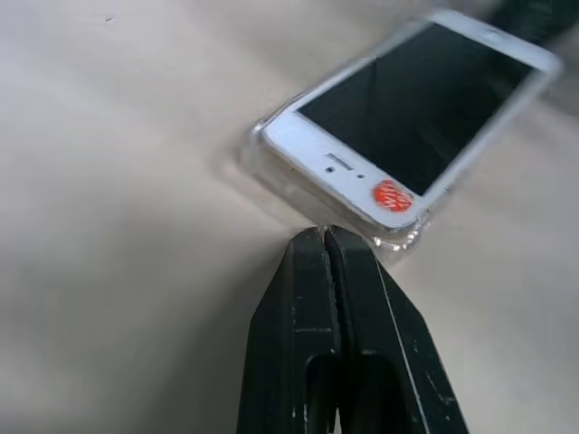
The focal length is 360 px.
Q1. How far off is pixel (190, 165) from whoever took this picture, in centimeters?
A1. Approx. 11.5 cm

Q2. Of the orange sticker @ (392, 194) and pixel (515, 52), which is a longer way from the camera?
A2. Pixel (515, 52)

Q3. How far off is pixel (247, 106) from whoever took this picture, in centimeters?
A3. Approx. 12.9 cm

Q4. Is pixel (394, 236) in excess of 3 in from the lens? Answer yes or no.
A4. Yes

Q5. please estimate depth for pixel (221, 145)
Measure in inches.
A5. Approx. 4.7 in

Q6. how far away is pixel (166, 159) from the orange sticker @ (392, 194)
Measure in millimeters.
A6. Approx. 72 mm

